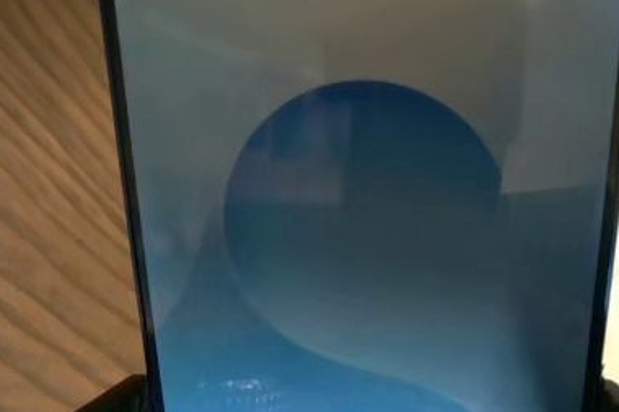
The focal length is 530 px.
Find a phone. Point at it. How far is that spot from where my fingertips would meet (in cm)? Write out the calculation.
Where the fingertips would meet: at (372, 407), depth ≈ 9.5 cm
Phone: at (370, 75), depth ≈ 7.6 cm
Ahead = object depth − fingertip depth = 7.6 − 9.5 = -1.9 cm
Right of the fingertips ≈ 0.0 cm
Down from the fingertips ≈ -5.4 cm
Total distance = √(ahead² + right² + down²) = √((-1.9)² + 0.0² + (-5.4)²) = 5.7 cm
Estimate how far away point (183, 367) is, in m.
0.087
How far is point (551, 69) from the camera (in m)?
0.076
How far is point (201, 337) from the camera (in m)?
0.086
